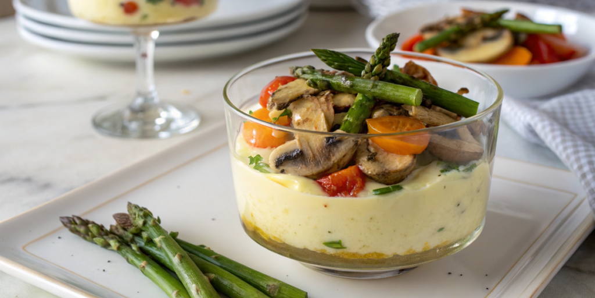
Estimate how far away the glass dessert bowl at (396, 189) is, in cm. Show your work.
Edges: (230, 161), (493, 161)
Physical size ≈ 8.3 cm
Apparent size = 493 - 230 = 263 px
Focal length ≈ 1260 px
Distance from the camera = focal length × physical size / apparent size = 1260 × 8.3 / 263 = 39.8 cm
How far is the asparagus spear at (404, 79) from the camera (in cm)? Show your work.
Edges: (311, 49), (477, 111)
Physical size ≈ 5.8 cm
Apparent size = √((477 - 311)² + (111 - 49)²) = 177 px
Distance from the camera = focal length × physical size / apparent size = 1260 × 5.8 / 177 = 41.3 cm
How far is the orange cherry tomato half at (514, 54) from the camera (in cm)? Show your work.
Edges: (492, 62), (530, 62)
Physical size ≈ 1.9 cm
Apparent size = 530 - 492 = 38 px
Distance from the camera = focal length × physical size / apparent size = 1260 × 1.9 / 38 = 63.0 cm
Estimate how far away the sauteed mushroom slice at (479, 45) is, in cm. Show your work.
Edges: (442, 56), (510, 30)
Physical size ≈ 3.6 cm
Apparent size = √((510 - 442)² + (56 - 30)²) = 73 px
Distance from the camera = focal length × physical size / apparent size = 1260 × 3.6 / 73 = 62.1 cm
